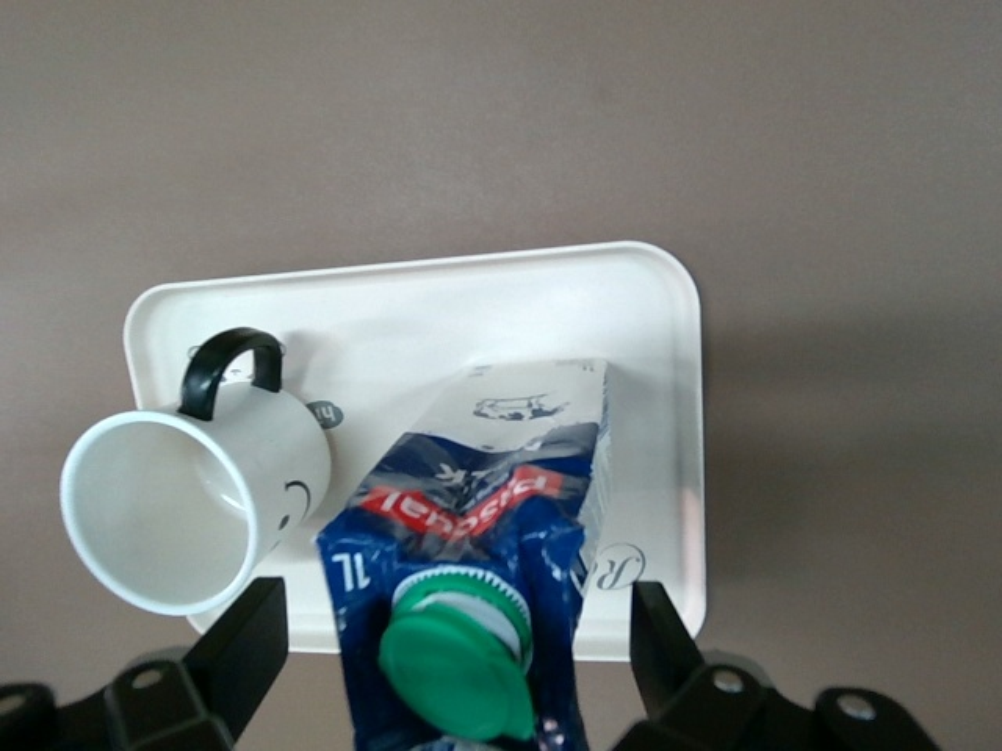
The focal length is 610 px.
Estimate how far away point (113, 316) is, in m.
0.351
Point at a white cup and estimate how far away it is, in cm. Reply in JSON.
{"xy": [179, 496], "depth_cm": 31.9}
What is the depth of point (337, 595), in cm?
13.8
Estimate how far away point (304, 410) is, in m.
0.328
